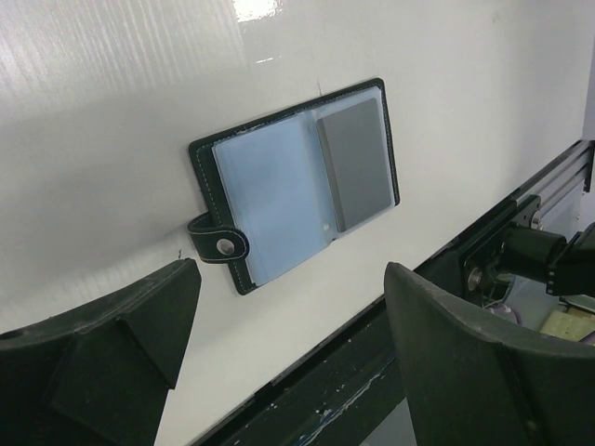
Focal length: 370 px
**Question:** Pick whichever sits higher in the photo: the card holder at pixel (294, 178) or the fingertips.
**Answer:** the card holder at pixel (294, 178)

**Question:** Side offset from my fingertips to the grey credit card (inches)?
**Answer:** 1.5 inches to the right

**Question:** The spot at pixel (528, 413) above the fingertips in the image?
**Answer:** no

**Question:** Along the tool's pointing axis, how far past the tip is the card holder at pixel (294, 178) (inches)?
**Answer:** 3.5 inches

